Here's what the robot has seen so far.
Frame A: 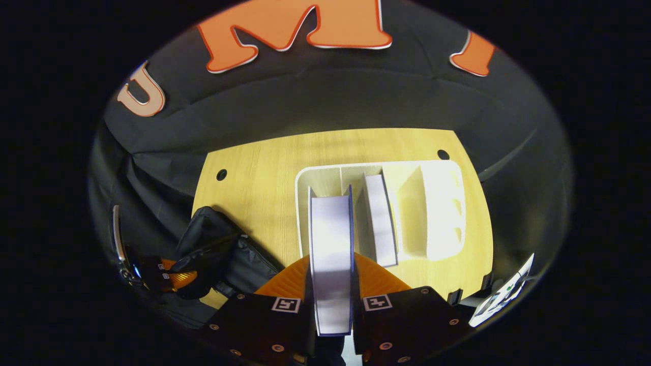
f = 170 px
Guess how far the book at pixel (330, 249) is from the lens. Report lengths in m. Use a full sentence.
The camera's distance to the book at pixel (330, 249) comes out to 0.127 m.
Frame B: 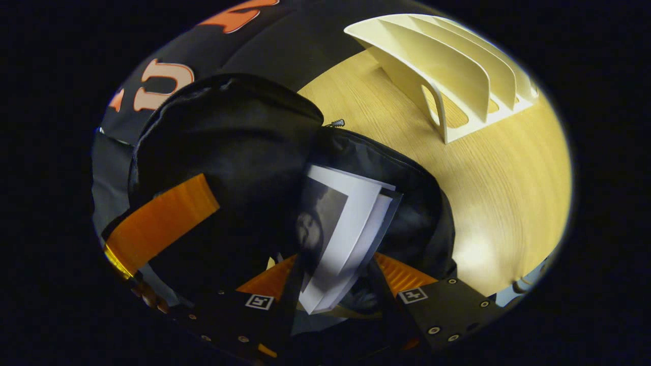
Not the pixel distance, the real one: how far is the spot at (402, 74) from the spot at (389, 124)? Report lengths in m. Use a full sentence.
A string stretched from the spot at (402, 74) to the spot at (389, 124) would measure 0.114 m.
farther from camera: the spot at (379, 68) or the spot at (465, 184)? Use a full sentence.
Of the two, the spot at (379, 68) and the spot at (465, 184), the farther is the spot at (379, 68).
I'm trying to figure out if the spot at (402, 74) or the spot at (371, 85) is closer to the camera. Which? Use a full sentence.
Of the spot at (402, 74) and the spot at (371, 85), the lower depth value goes to the spot at (402, 74).
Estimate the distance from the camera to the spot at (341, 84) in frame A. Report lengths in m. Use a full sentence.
The spot at (341, 84) in frame A appears at a camera distance of 0.312 m.
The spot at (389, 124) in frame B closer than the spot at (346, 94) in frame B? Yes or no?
yes
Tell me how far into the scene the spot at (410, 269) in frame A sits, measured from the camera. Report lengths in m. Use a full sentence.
The spot at (410, 269) in frame A appears at a camera distance of 0.352 m.
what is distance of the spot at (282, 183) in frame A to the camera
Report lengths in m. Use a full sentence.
The spot at (282, 183) in frame A sits 0.507 m from the camera.
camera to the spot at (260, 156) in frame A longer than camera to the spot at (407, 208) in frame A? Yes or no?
yes
